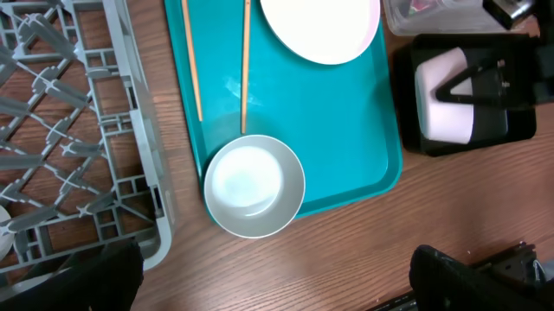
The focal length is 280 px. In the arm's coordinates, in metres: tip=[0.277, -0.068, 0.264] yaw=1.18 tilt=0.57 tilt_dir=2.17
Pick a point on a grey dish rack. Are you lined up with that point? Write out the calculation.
Grey dish rack: at (31, 26)
Where the gripper would land: (208, 188)
Error right in the picture: about -0.145 m
Error up in the picture: about 0.140 m
Picture right, in the arm's axes = (cos(yaw), sin(yaw)) = (cos(1.18), sin(1.18)) = (0.381, 0.925)
Picture up, in the arm's axes = (-sin(yaw), cos(yaw)) = (-0.925, 0.381)
Move = error right * picture right + error up * picture up = -0.145 * (0.381, 0.925) + 0.140 * (-0.925, 0.381) = (-0.185, -0.081) m
Target = tip + move = (0.277, -0.068) + (-0.185, -0.081) = (0.092, -0.149) m
Distance to move = sqrt((-0.185)^2 + (-0.081)^2) = 0.202 m
Lined up (within 0.02 m)? 0.202 >= 0.02, so no
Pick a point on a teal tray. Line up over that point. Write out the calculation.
Teal tray: at (322, 107)
Where the gripper would land: (208, 188)
Error right in the picture: about 0.163 m
Error up in the picture: about 0.108 m
Picture right, in the arm's axes = (cos(yaw), sin(yaw)) = (cos(1.18), sin(1.18)) = (0.381, 0.925)
Picture up, in the arm's axes = (-sin(yaw), cos(yaw)) = (-0.925, 0.381)
Move = error right * picture right + error up * picture up = 0.163 * (0.381, 0.925) + 0.108 * (-0.925, 0.381) = (-0.038, 0.192) m
Target = tip + move = (0.277, -0.068) + (-0.038, 0.192) = (0.239, 0.124) m
Distance to move = sqrt((-0.038)^2 + 0.192^2) = 0.196 m
Lined up already (within 0.02 m)? 0.196 >= 0.02, so no
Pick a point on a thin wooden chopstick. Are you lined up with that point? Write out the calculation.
Thin wooden chopstick: at (189, 31)
Where the gripper would land: (208, 188)
Error right in the picture: about -0.021 m
Error up in the picture: about 0.188 m
Picture right, in the arm's axes = (cos(yaw), sin(yaw)) = (cos(1.18), sin(1.18)) = (0.381, 0.925)
Picture up, in the arm's axes = (-sin(yaw), cos(yaw)) = (-0.925, 0.381)
Move = error right * picture right + error up * picture up = -0.021 * (0.381, 0.925) + 0.188 * (-0.925, 0.381) = (-0.182, 0.052) m
Target = tip + move = (0.277, -0.068) + (-0.182, 0.052) = (0.095, -0.016) m
Distance to move = sqrt((-0.182)^2 + 0.052^2) = 0.189 m
Lined up (within 0.02 m)? 0.189 >= 0.02, so no
